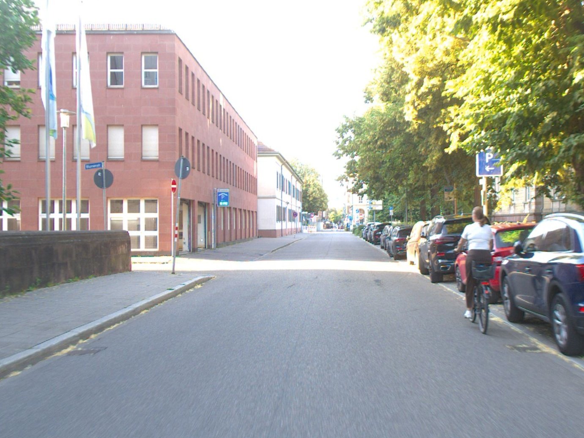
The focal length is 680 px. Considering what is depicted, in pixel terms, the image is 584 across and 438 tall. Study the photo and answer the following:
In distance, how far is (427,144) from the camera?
3067cm

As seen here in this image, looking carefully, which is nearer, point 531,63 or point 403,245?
point 531,63

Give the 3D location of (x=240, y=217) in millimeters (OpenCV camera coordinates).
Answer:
(-4055, -68, 53808)

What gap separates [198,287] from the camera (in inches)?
690

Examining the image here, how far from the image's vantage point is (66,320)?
10889 mm

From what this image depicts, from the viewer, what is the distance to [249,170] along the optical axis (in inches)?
2315

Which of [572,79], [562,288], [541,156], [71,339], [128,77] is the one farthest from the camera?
[128,77]

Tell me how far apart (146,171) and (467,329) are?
2209cm

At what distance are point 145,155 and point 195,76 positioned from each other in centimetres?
617

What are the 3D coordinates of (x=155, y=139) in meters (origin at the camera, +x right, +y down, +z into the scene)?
(-6.00, -3.34, 30.21)

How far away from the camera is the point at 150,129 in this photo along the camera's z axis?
3019cm

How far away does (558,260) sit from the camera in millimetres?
8397

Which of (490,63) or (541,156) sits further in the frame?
(490,63)

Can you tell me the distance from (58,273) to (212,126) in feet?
81.0

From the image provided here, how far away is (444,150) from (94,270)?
21.9m

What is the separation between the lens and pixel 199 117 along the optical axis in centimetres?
3563

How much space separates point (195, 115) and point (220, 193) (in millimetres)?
6064

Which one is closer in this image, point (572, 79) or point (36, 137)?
point (572, 79)

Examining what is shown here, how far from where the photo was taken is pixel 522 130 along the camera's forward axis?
17858mm

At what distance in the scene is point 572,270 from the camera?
26.3ft

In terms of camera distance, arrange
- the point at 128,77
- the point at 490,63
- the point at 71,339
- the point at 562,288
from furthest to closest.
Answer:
the point at 128,77 → the point at 490,63 → the point at 71,339 → the point at 562,288

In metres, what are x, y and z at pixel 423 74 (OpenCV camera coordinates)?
(5.58, -5.85, 28.79)

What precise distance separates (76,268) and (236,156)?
1349 inches
